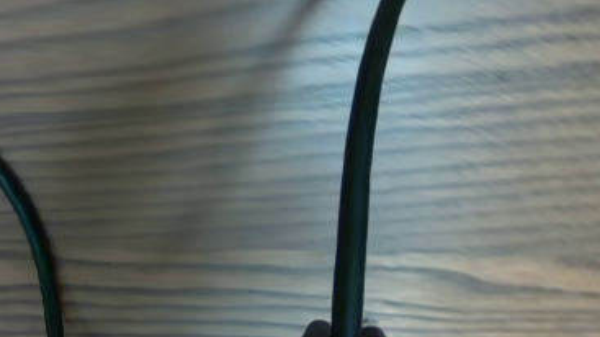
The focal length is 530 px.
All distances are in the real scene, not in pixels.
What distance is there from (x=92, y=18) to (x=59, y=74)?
2.1cm

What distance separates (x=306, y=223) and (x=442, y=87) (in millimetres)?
71

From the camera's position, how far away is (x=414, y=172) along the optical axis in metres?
0.198

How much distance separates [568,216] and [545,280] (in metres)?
0.028

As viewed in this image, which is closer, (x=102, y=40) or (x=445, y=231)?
(x=102, y=40)

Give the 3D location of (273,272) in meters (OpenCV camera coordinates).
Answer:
(-0.009, 0.038, 0.199)

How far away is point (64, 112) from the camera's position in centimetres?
18.4

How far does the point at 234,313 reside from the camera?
0.657ft

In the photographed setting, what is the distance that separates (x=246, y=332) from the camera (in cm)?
20.2

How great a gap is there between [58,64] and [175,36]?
0.127ft

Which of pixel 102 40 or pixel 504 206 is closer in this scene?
pixel 102 40

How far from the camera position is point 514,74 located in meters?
0.195

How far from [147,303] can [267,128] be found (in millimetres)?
76

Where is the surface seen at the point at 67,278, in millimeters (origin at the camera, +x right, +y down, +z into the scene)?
(-80, 38, 193)

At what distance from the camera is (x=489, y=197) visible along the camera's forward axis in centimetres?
20.2

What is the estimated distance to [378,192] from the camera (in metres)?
0.197

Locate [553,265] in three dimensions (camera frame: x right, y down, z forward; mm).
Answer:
(104, 40, 209)

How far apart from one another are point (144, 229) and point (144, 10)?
2.94 inches

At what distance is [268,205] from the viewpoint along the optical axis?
19.5cm

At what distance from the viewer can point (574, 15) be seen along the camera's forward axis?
0.193m
